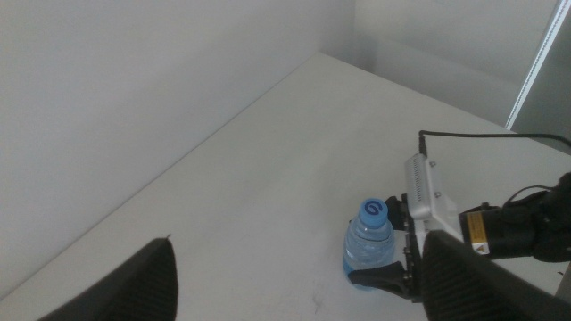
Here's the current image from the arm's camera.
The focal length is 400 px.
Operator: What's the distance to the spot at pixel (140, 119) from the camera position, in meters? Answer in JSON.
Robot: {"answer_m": 0.646}
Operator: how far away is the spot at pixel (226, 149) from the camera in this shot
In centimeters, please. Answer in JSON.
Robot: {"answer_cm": 76.6}
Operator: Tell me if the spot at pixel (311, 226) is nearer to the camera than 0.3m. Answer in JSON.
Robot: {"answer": false}
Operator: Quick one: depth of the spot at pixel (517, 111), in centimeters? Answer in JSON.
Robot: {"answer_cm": 86.4}
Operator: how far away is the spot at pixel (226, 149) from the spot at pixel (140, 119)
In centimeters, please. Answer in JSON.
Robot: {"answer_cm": 17.3}
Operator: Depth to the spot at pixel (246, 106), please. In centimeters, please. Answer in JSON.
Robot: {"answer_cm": 83.8}
